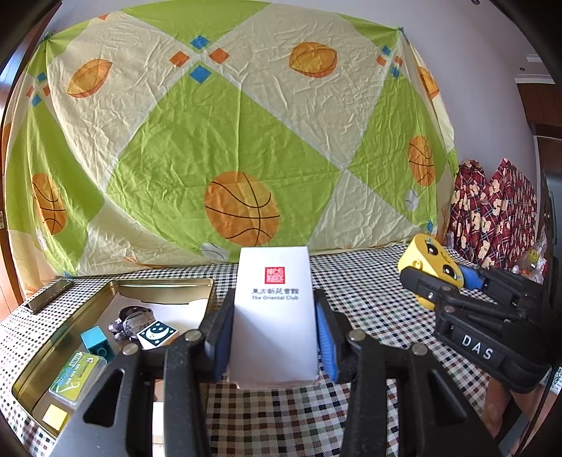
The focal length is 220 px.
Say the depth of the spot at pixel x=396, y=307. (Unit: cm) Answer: 28.8 centimeters.
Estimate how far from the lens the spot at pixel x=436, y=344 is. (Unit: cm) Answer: 19.1 centimeters.
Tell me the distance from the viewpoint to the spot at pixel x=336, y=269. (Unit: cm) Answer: 43.7 centimeters.
